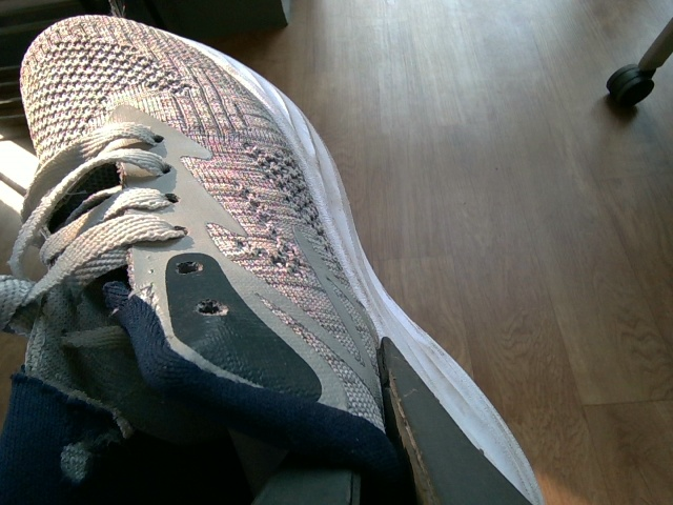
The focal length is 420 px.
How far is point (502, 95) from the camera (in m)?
0.765
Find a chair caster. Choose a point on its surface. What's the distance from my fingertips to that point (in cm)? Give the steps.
Where the fingertips would meet: pixel (369, 351), depth ~ 10.0 cm
Chair caster: pixel (629, 84), depth ~ 69.6 cm
Forward = object depth - fingertip depth = 69.6 - 10.0 = 59.6 cm
Right of the fingertips ~ 48.4 cm
Down from the fingertips ~ -31.3 cm
Straight-line distance = sqrt(forward**2 + right**2 + down**2) = sqrt(59.6**2 + 48.4**2 + (-31.3)**2) = 82.9 cm
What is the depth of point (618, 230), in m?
0.597
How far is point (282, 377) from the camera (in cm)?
6.4
